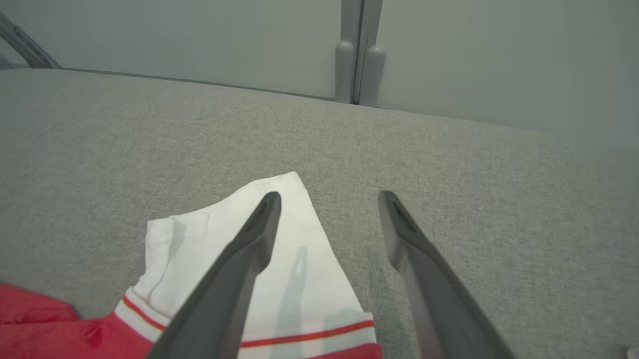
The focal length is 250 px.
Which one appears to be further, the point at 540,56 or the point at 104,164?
the point at 540,56

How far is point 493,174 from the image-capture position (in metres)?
0.212

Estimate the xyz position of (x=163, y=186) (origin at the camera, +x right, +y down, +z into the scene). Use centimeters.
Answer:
(-13.0, 0.6, 20.6)

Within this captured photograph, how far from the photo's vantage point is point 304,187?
199mm

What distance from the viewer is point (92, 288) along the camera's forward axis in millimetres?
166

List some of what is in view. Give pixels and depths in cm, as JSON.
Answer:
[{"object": "grey post", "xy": [344, 73], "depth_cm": 56.7}]

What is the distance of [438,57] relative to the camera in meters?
0.481

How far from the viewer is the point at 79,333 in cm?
14.2

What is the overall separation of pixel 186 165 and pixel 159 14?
0.547 meters

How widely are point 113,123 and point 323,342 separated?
28.6 cm

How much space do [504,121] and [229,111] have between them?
60.9 centimetres

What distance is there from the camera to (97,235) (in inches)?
7.29

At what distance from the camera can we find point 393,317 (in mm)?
154

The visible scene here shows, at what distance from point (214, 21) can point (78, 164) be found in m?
0.457

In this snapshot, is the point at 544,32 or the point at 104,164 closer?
the point at 104,164

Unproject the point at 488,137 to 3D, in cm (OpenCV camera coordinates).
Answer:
(16.8, -4.1, 23.8)

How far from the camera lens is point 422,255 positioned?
7.3 cm

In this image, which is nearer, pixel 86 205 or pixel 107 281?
pixel 107 281
